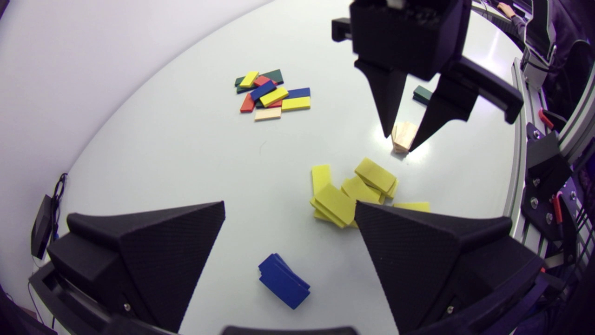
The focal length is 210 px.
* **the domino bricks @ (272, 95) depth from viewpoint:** 31.9 cm
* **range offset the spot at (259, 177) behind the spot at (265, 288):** 7.5 cm
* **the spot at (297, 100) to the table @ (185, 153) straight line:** 19.5 cm
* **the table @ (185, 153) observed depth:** 31.0 cm
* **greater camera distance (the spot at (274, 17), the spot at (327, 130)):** the spot at (274, 17)
